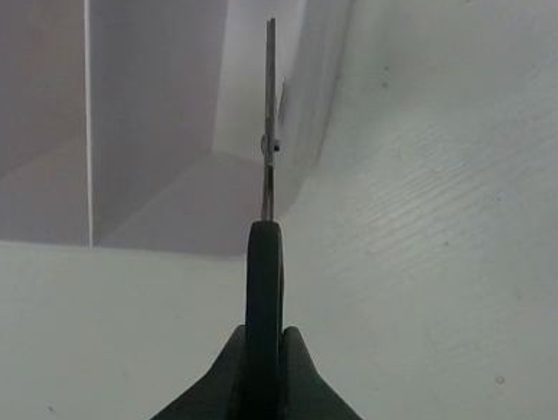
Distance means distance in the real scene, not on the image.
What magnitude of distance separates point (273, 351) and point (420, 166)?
128mm

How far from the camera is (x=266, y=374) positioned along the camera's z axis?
0.378ft

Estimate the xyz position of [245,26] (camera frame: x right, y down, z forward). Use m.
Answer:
(-0.012, -0.069, 0.221)

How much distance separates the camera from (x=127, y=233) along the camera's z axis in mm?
179

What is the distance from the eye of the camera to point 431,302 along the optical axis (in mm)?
246

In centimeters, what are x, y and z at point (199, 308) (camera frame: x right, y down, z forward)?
(-4.1, 5.1, 29.2)

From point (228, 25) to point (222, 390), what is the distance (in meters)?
0.157

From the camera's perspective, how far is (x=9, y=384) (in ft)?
1.227

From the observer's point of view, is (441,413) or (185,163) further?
(441,413)

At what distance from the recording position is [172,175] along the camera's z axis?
0.686ft

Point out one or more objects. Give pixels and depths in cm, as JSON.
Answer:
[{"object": "scissors", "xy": [264, 276], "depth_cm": 12.5}]

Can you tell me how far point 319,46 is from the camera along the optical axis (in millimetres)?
174

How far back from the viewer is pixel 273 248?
127mm

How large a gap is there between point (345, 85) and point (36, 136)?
116mm

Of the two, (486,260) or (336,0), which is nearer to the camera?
(336,0)

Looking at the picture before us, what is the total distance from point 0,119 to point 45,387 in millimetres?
235

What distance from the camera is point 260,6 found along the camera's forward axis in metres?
0.216
